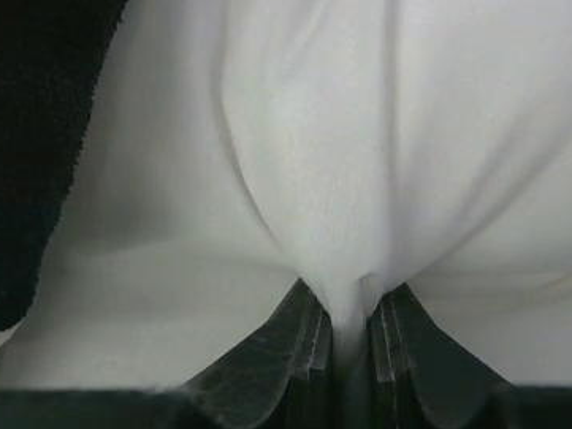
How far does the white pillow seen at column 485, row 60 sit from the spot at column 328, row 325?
~0.10 meters
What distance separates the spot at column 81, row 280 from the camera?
~0.18 meters
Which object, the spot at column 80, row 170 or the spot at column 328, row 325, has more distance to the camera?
The spot at column 80, row 170
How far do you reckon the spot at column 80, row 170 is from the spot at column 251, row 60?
~0.06 meters
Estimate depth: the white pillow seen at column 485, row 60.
~0.17 meters
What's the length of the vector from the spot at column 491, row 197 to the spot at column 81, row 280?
~0.11 meters
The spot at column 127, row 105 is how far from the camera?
~0.18 meters
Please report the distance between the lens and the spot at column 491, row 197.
~0.16 meters
